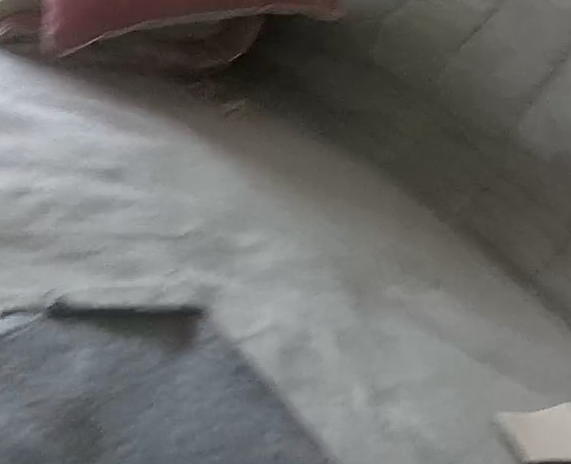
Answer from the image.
<question>Depth to the spot at pixel (284, 52), please. Give it in mm. Digits only.</question>
<answer>1040</answer>
<question>Depth to the spot at pixel (17, 370), please. Give it in mm. Digits only.</question>
<answer>175</answer>
<question>Depth to the spot at pixel (293, 18), please. Give it in mm. Digits only.</question>
<answer>1037</answer>
<question>Depth to the spot at pixel (3, 237), please. Give it in mm. Digits only.</question>
<answer>335</answer>
<question>Depth to the spot at pixel (252, 429), please. Give it in mm. Digits only.</question>
<answer>184</answer>
